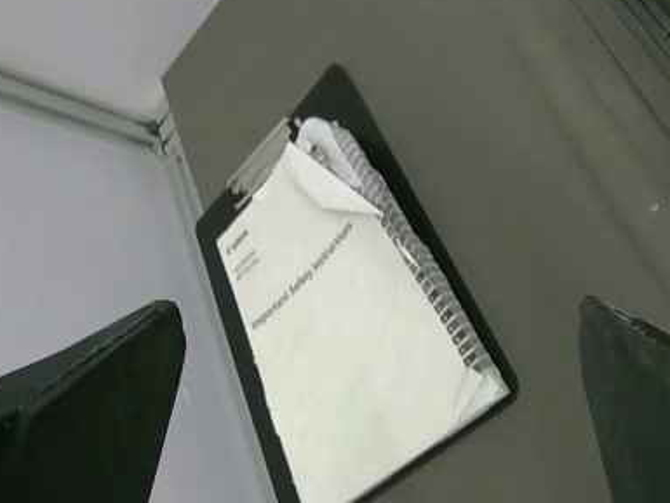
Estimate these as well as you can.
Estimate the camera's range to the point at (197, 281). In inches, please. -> 27.7
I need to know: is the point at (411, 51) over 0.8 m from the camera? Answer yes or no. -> No
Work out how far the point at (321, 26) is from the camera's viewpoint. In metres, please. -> 0.584
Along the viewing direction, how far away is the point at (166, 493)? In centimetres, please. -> 53.4
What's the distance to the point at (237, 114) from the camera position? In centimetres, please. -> 64.7
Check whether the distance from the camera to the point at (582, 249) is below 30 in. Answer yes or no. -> Yes
